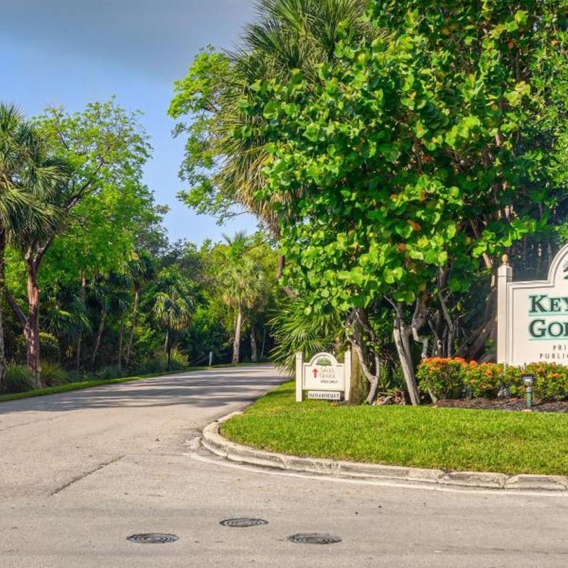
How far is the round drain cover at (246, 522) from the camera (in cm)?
773.4
